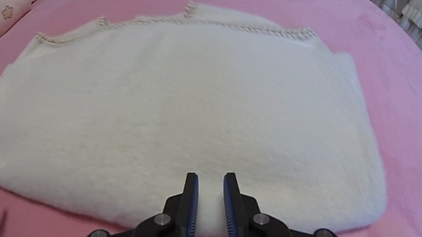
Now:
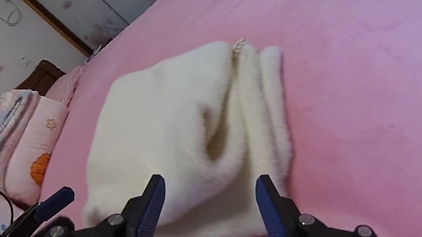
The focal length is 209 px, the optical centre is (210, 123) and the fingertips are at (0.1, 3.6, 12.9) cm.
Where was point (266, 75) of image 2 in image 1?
[353, 78]
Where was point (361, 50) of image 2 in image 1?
[410, 103]
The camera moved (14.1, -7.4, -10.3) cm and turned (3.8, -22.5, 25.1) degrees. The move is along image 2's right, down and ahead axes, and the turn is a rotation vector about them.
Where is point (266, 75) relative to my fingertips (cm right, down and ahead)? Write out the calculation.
Same point in image 1: (353, 78)
Lens distortion: too large to triangulate
Depth ≈ 24.7 cm
Right of the camera ≈ 6.9 cm
Down from the camera ≈ -6.0 cm
Offset = (right, down, depth) − fingertips = (6.9, -6.0, 24.7) − (0.1, 3.6, 12.9) = (6.8, -9.6, 11.8) cm
Between the fingers? no
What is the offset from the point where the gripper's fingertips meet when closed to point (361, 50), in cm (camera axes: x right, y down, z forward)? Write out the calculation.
Same point in image 1: (410, 103)
Lens distortion: too large to triangulate
Depth ≈ 18.8 cm
Right of the camera ≈ 17.9 cm
Down from the camera ≈ -8.7 cm
Offset = (right, down, depth) − fingertips = (17.9, -8.7, 18.8) − (0.1, 3.6, 12.9) = (17.8, -12.3, 5.9) cm
Between the fingers? no
